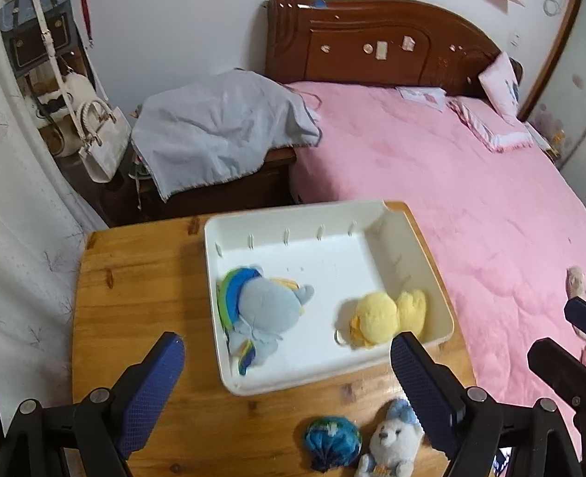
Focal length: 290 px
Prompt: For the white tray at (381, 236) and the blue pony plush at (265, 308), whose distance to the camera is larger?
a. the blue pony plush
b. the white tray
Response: b

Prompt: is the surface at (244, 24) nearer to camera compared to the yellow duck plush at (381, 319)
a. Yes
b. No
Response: b

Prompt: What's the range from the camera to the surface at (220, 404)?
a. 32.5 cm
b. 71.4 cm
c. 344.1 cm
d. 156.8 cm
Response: a

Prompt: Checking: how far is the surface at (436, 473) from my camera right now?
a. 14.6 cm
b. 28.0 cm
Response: b

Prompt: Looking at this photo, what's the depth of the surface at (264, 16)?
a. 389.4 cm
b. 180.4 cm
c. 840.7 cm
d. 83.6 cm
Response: d

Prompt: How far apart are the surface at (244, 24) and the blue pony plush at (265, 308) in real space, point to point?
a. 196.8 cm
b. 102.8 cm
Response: b

